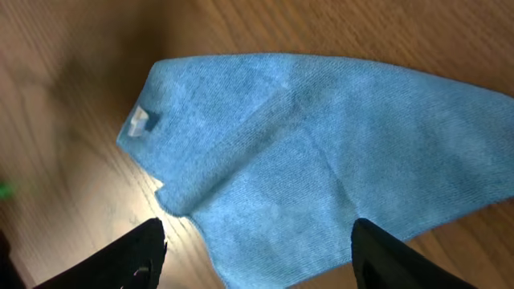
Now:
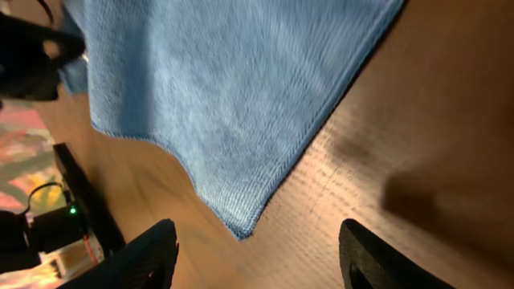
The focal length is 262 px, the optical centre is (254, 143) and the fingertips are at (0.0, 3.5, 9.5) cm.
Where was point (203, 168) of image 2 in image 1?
[233, 256]
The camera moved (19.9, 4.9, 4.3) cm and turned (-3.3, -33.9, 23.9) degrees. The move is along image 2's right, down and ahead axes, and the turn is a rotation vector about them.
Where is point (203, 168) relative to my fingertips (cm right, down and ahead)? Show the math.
Same point in image 1: (233, 256)
Lens distortion: small
Without the rotation = (233, 256) rotated by (3.3, 33.9, -23.9) degrees = (452, 221)
Shift in x = 452 - 203 = 249 px
Pixels from centre = 452 - 254 = 198 px
Depth = (focal length * move right - pixels from centre * move ahead) / shift = (262 * 19.9 - 198 * 4.3) / 249 = (5213.8 - 851.4) / 249 = 4362.4 / 249 = 17.5 cm
Right of the camera = (x - centre x) * depth / focal length = (203 - 254) * 17.5 / 262 = -3.4 cm
Down from the camera = (y - centre y) * depth / focal length = (168 - 143) * 17.5 / 262 = 1.7 cm
Offset = (right, down, depth) - fingertips = (-3.4, 1.7, 17.5) - (0.0, 3.5, 9.5) = (-3.4, -1.8, 8.0) cm
Is that point where the fingertips would close? no
